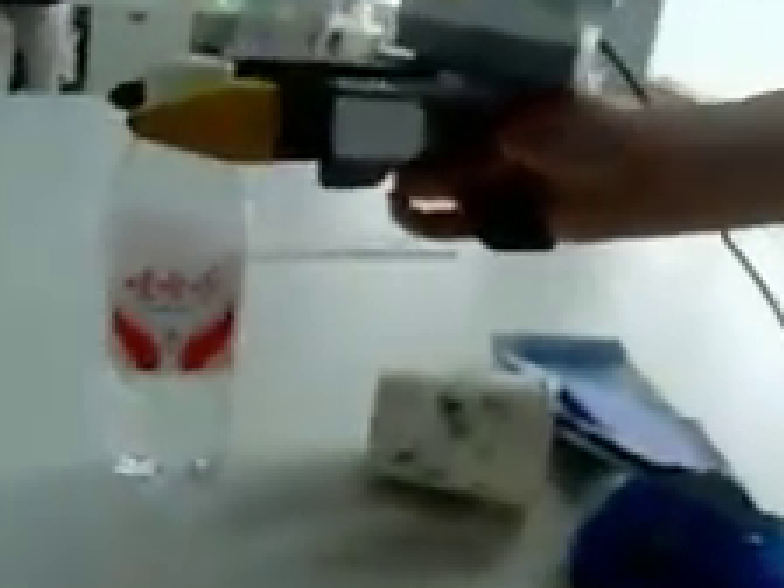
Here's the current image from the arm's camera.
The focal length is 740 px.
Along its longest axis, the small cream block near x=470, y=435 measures 3.3 inches.
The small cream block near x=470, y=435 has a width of 2.2 inches.
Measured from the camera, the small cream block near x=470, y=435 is 13.0 inches away.
